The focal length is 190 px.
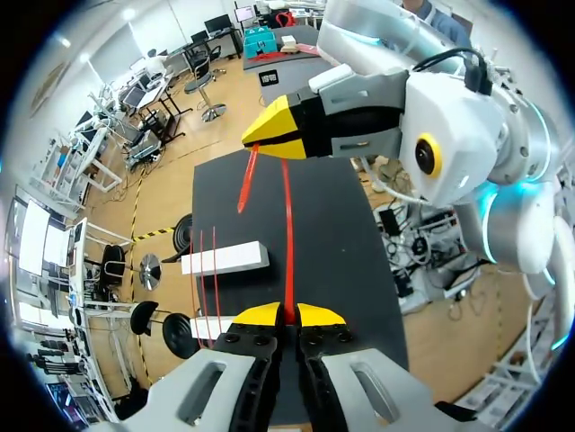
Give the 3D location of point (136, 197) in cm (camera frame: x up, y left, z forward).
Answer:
(32.3, 201.3, 183.9)

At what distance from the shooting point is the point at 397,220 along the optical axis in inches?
48.96

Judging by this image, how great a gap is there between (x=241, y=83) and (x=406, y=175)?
8.792ft

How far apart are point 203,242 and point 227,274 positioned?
6.49 inches

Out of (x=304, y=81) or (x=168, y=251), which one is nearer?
(x=304, y=81)

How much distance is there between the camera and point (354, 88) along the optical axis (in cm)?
9.5

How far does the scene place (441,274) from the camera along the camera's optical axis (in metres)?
0.896

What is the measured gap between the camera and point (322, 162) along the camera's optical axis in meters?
0.732

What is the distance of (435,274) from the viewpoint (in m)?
0.928

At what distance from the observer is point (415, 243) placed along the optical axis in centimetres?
116.1

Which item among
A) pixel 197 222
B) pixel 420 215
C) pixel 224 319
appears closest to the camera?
pixel 224 319

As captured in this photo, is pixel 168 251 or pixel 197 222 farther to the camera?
pixel 168 251

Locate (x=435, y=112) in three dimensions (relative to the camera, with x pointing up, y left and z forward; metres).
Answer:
(0.058, -0.076, 0.066)

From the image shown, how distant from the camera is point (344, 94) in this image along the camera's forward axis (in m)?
0.100

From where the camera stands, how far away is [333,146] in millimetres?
137

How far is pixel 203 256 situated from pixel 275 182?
0.385 metres

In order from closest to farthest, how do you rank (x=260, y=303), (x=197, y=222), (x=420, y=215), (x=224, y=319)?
(x=224, y=319) < (x=260, y=303) < (x=197, y=222) < (x=420, y=215)

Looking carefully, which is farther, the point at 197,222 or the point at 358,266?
the point at 197,222

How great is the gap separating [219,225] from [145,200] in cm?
187.9

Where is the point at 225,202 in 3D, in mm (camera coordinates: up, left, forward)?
(82, 266, 725)

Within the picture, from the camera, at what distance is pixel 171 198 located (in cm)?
173.1

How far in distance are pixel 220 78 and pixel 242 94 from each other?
1010 mm

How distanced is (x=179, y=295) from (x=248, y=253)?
4.460 ft
